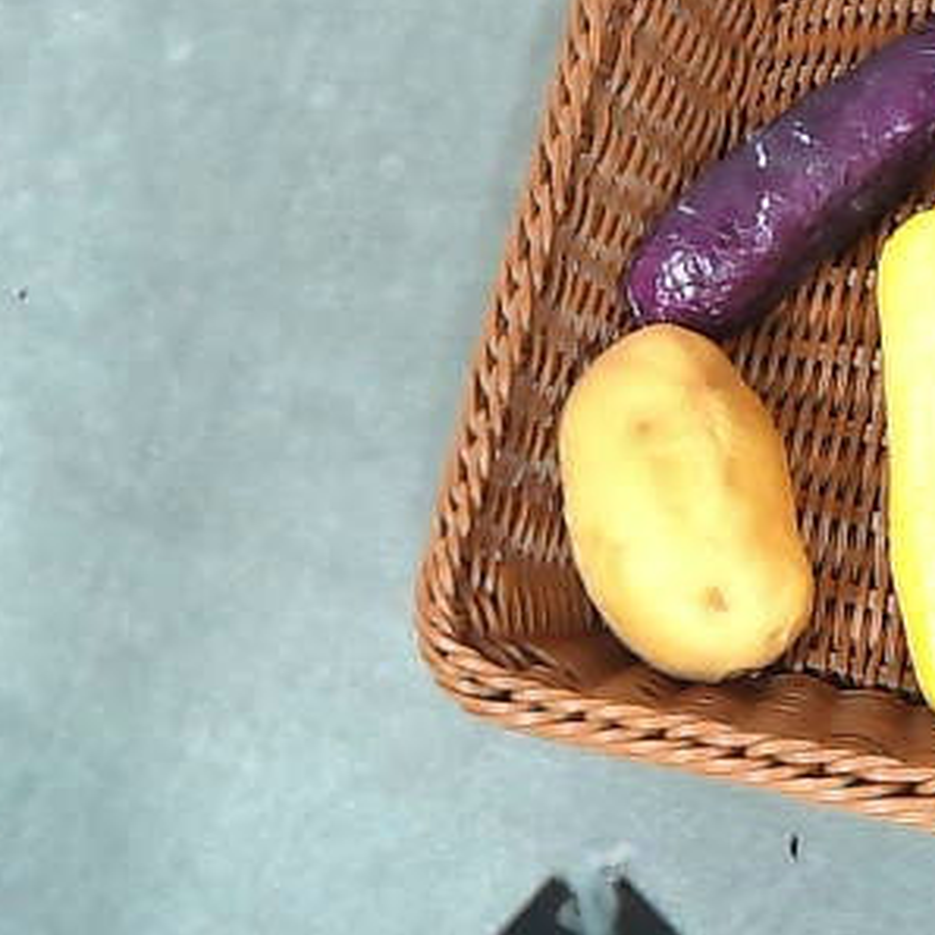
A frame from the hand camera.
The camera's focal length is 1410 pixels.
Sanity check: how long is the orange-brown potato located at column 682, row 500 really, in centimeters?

8.9 centimeters.

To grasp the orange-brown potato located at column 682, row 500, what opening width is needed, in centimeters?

5.8 centimeters.

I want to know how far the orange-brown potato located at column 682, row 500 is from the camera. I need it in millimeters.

339 millimeters.

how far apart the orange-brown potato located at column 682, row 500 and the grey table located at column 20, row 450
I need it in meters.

0.271 meters.

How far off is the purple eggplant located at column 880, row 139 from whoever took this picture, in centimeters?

36.2 centimeters.

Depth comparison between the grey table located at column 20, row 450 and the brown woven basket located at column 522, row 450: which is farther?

The grey table.

